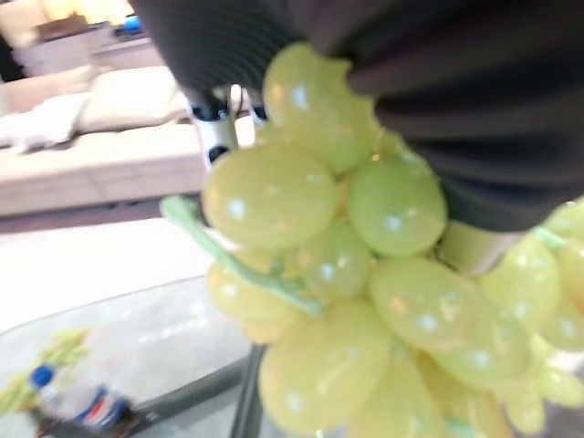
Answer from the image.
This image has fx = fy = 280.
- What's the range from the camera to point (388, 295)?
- 7.9 centimeters.
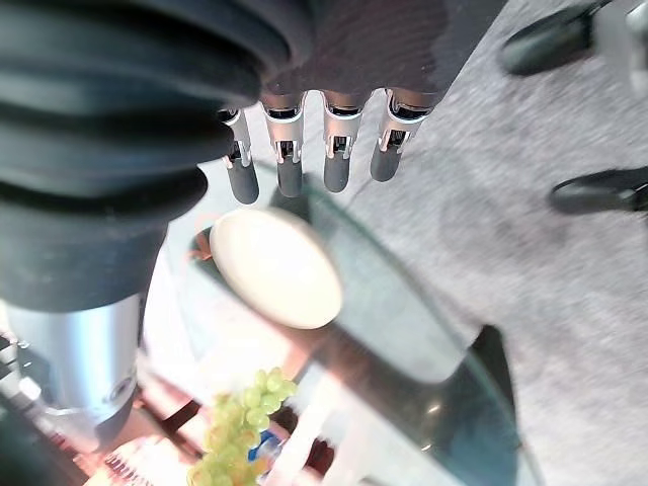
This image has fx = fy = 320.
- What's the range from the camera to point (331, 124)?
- 14.0 centimeters.
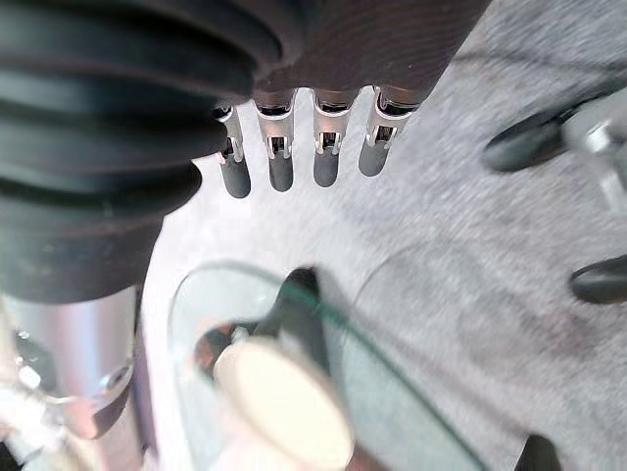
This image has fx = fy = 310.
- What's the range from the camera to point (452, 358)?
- 70.2 centimeters.
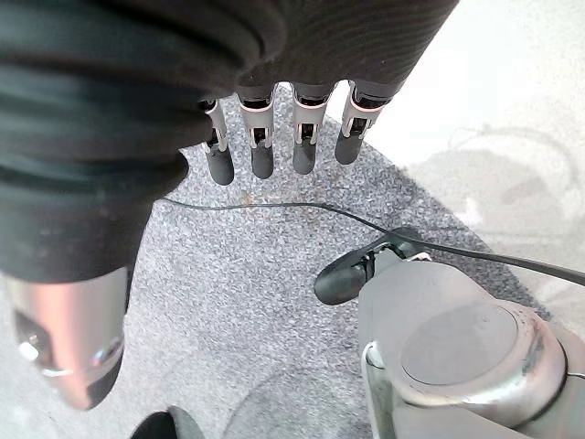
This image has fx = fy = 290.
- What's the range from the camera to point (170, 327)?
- 65.1 centimeters.
